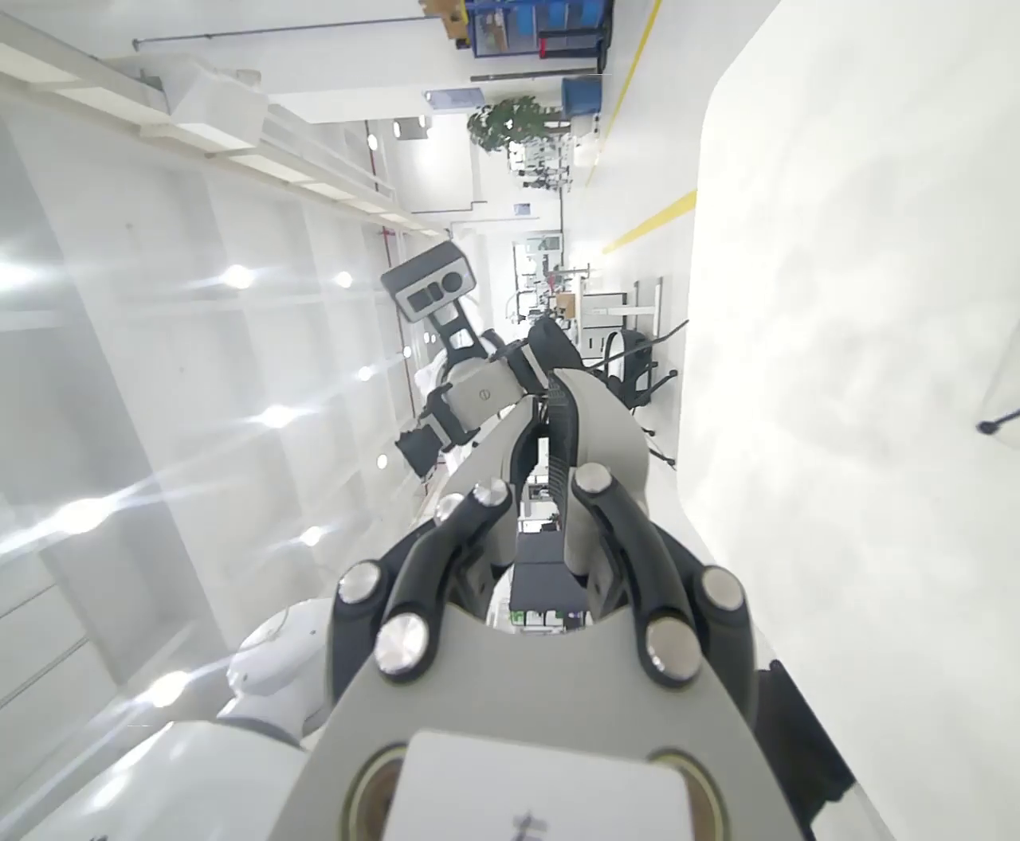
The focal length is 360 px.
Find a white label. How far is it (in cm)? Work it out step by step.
Location: (542, 789)
Endpoints: (398, 786), (686, 786)
Size in the image = 686 - 398 = 288 px
True size: about 3.8 cm
Depth = focal length * true size / size in the image = 360 * 3.8 / 288 = 4.8 cm
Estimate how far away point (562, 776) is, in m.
0.047
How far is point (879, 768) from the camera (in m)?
0.229
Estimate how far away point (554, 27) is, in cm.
381.2
